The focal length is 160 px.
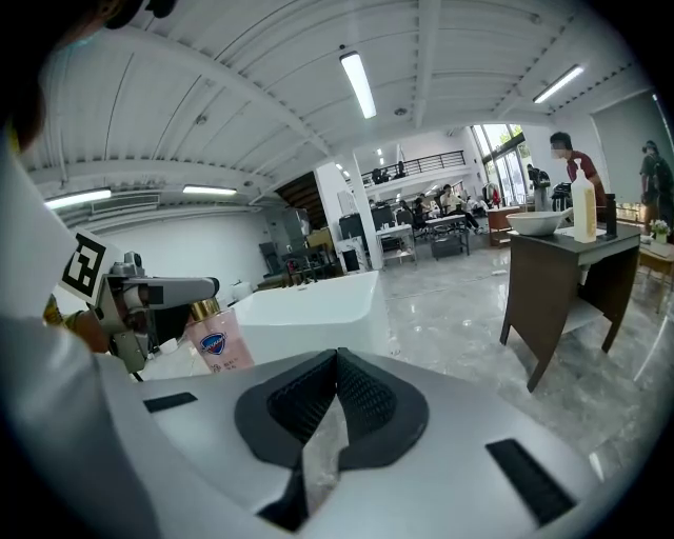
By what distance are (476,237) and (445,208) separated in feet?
2.916

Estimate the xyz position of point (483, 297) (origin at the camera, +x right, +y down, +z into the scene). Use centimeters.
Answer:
(147.2, 25.2, 126.1)

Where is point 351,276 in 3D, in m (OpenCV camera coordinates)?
(0.116, 0.034, 1.331)

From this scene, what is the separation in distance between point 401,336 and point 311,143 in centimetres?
349.2

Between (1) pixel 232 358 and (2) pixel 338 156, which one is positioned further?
(2) pixel 338 156

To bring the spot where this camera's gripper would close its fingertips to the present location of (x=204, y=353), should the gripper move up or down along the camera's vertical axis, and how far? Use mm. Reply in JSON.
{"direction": "down", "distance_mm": 40}

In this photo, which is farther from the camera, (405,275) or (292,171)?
(292,171)

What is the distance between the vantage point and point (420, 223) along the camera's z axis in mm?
3536

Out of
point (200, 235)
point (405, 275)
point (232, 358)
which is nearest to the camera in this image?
point (232, 358)

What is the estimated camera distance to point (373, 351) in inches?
27.96

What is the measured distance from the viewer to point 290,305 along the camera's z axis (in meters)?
1.512

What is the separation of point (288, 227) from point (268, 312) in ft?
9.907

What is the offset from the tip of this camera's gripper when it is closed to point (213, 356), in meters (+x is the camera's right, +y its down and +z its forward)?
(-0.134, 0.043, 0.036)

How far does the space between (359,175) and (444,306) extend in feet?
9.425

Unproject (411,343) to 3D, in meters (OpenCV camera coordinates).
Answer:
(0.567, 0.549, 1.102)

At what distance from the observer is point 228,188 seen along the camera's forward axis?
259.4cm

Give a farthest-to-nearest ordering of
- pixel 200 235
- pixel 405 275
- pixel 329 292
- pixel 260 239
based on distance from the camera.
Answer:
pixel 260 239 > pixel 200 235 > pixel 405 275 > pixel 329 292

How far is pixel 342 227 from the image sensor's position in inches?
143.97

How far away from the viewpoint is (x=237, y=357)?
162mm

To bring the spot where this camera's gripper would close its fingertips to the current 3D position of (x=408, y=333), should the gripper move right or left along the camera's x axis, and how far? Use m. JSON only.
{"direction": "right", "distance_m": 0.599}

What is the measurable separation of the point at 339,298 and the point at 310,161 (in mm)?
3252

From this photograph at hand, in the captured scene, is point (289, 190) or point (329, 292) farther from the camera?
point (289, 190)

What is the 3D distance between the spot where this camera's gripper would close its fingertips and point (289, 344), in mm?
812

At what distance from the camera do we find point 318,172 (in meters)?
3.430

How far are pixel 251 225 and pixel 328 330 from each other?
203.61 inches

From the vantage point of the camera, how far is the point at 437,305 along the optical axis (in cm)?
144.0

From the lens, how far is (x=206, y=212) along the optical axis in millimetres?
3215
